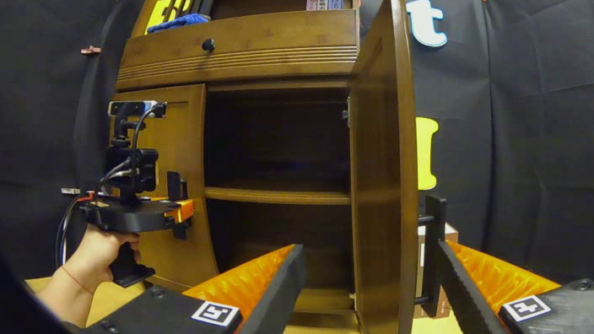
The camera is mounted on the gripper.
[INFO] point (254, 246) or point (510, 278) nearer camera: Point (510, 278).
[INFO] nearest to cam (point (408, 115)|point (472, 118)): Point (408, 115).
[INFO] camera distance difference point (289, 17) vs point (402, 139): 30.7 cm.
[INFO] straight-line distance point (289, 17) to point (402, 139): 44.1 cm.
[INFO] distance point (461, 276) to point (472, 118): 107.7 cm.
[INFO] camera depth of point (461, 276): 9.5 cm.
